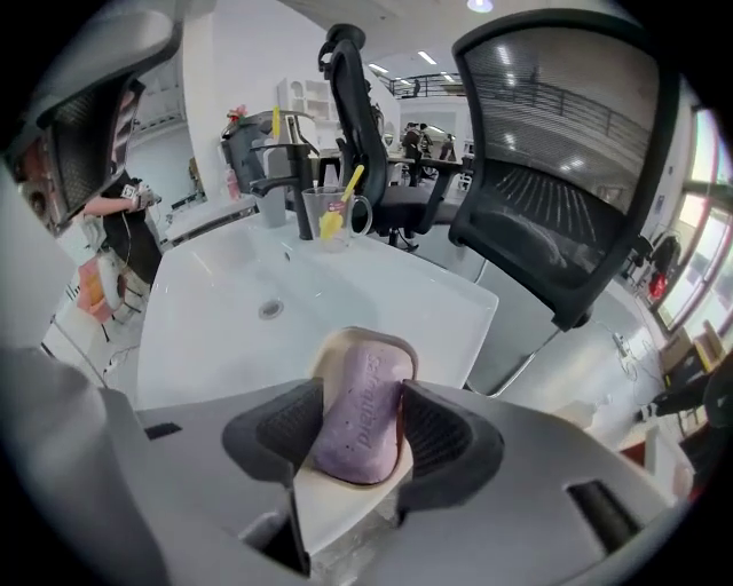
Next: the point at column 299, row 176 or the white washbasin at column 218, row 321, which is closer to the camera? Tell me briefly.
Looks like the point at column 299, row 176.
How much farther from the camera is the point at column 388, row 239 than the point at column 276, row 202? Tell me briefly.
by 53.7 centimetres
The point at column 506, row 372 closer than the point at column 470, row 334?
no
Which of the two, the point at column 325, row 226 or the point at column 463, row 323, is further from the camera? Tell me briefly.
Farther: the point at column 325, row 226
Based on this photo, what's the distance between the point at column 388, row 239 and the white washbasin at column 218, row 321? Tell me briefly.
They're about 83.1 centimetres apart.
